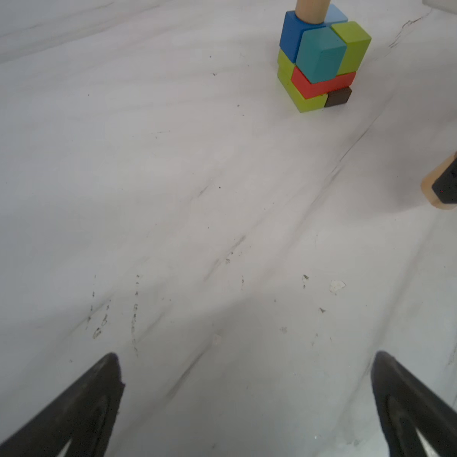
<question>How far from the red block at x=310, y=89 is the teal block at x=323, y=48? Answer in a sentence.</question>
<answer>The distance separating the teal block at x=323, y=48 and the red block at x=310, y=89 is roughly 3.5 cm.</answer>
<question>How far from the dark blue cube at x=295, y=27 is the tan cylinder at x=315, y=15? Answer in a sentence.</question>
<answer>The distance separating the tan cylinder at x=315, y=15 and the dark blue cube at x=295, y=27 is roughly 2.0 cm.</answer>
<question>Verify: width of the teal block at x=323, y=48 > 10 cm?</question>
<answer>No</answer>
